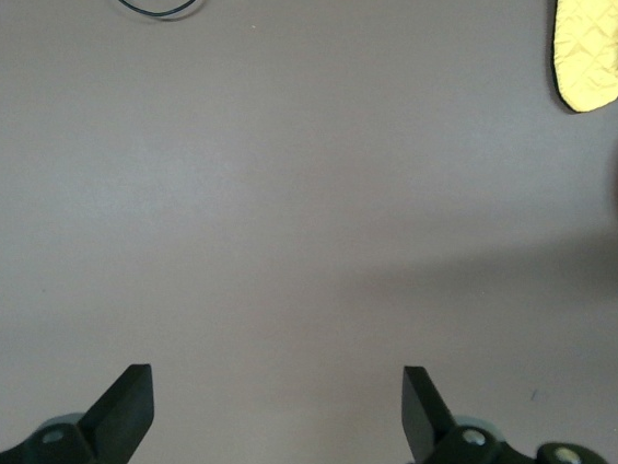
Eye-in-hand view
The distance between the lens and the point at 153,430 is 25.1 in.
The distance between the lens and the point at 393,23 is 23.6 in.
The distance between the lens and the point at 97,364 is 24.7 in.
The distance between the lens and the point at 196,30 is 23.4 in.
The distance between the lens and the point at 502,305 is 24.9 in.
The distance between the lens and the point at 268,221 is 24.2 in.
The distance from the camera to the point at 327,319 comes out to 24.7 in.
